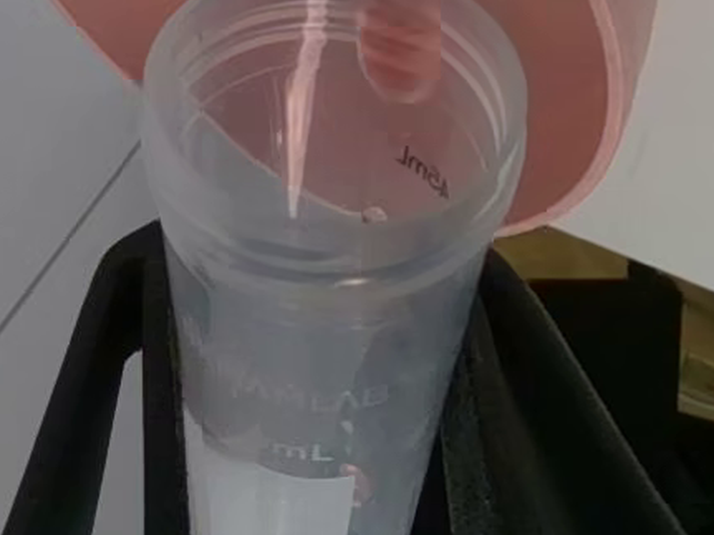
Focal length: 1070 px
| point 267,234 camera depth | 96mm |
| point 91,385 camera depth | 101mm |
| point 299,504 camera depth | 123mm |
